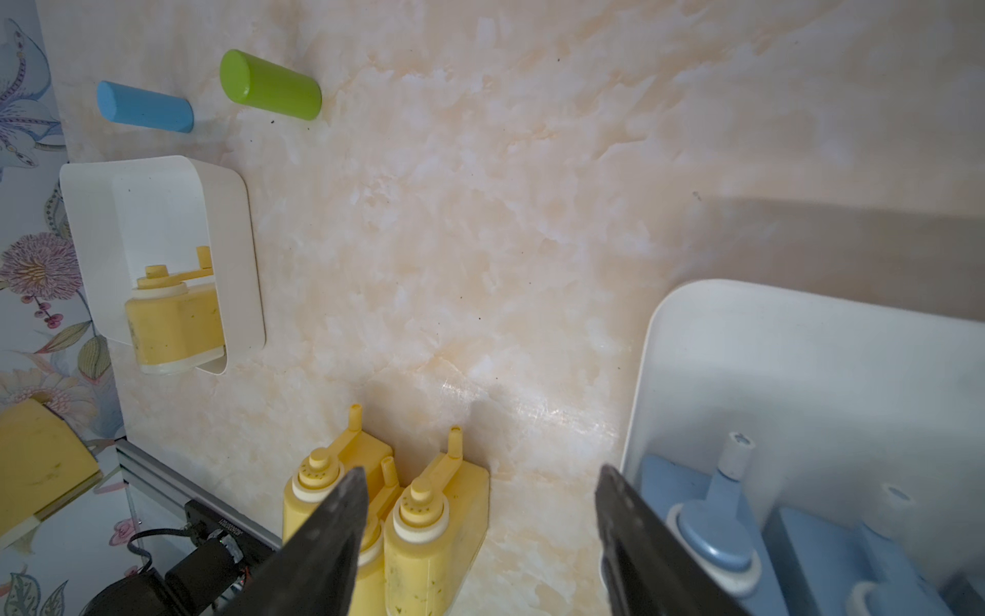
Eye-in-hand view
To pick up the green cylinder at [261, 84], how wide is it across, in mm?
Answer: Around 30mm across.
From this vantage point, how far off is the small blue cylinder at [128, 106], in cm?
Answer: Roughly 29.1cm.
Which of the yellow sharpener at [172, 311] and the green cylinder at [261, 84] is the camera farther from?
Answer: I think the yellow sharpener.
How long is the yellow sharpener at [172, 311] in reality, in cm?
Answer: Probably 8.7cm.
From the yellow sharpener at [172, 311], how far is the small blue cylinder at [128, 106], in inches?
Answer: Best guess: 6.6in.
